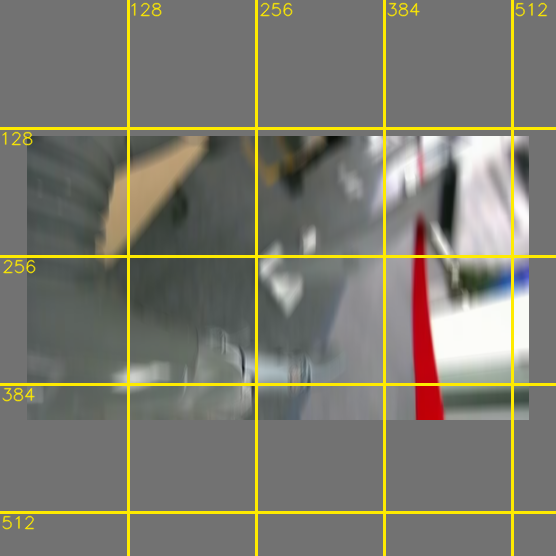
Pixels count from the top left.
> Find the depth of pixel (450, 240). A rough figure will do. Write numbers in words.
ninety-eight centimetres
